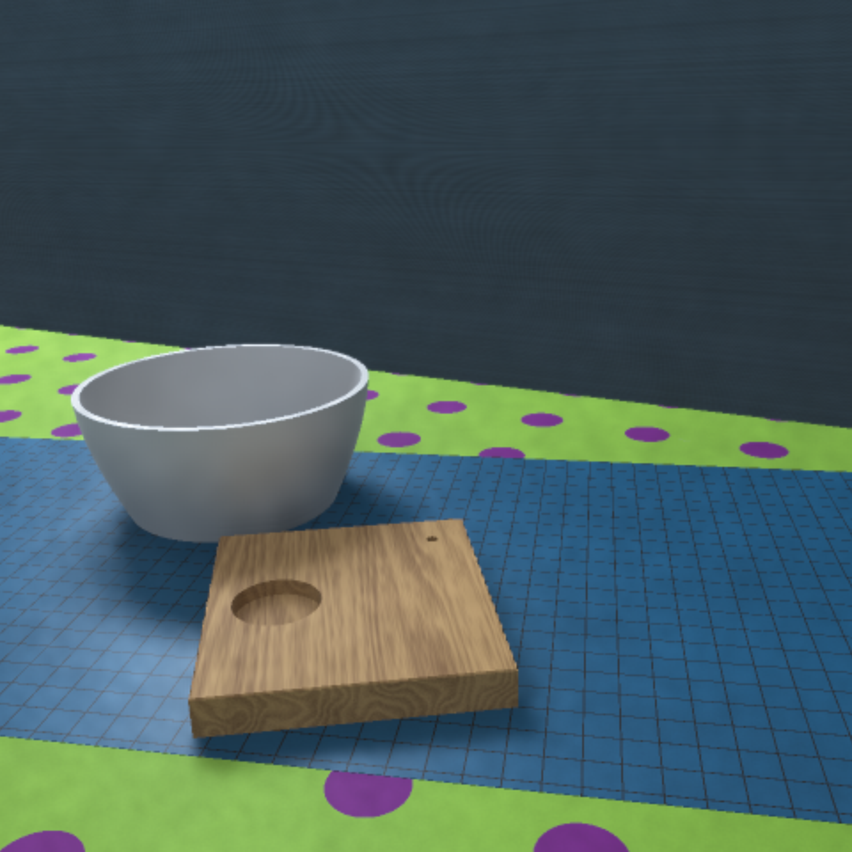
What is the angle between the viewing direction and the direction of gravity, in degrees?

Roughly 70 degrees

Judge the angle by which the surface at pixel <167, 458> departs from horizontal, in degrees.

Roughly 78 degrees

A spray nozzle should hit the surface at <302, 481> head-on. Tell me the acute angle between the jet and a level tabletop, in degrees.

Roughly 19 degrees

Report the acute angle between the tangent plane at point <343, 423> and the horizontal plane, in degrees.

Roughly 79 degrees

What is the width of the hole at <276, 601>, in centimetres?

Roughly 2.9 cm

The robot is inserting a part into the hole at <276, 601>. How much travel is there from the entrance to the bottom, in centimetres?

Roughly 0.5 cm

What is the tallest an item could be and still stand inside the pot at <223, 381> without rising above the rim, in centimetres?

Roughly 5.0 cm

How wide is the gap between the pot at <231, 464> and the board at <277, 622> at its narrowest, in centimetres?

Roughly 1.4 cm

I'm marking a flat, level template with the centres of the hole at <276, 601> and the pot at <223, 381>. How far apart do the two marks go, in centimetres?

Roughly 11.8 cm

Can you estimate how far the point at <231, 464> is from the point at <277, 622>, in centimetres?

Roughly 7.0 cm

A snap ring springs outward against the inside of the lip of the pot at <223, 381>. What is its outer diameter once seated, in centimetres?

Roughly 11.5 cm

